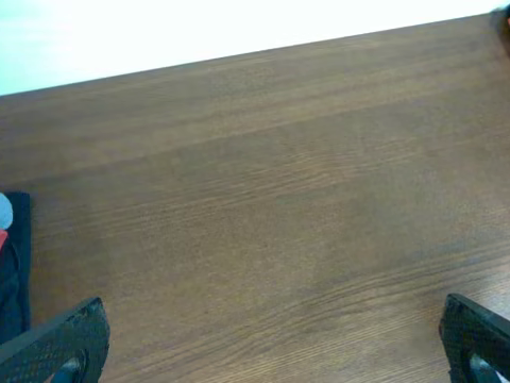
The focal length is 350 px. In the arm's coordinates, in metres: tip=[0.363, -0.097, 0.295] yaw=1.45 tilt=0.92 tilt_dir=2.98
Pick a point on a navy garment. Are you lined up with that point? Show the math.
Navy garment: at (5, 322)
Spot straight below the gripper: (258, 350)
Offset right in the picture ≈ -0.249 m
Offset up in the picture ≈ 0.019 m
Picture right, in the arm's axes = (cos(yaw), sin(yaw)) = (cos(1.45), sin(1.45)) = (0.121, 0.993)
Picture up, in the arm's axes = (-sin(yaw), cos(yaw)) = (-0.993, 0.121)
Move = offset right × picture right + offset up × picture up = -0.249 × (0.121, 0.993) + 0.019 × (-0.993, 0.121) = (-0.049, -0.245) m
New position = tip + move = (0.363, -0.097) + (-0.049, -0.245) = (0.314, -0.342) m
Distance to move = √((-0.049)² + (-0.245)²) = 0.250 m
Lined up (within 0.02 m)? 0.250 ≥ 0.02, so no
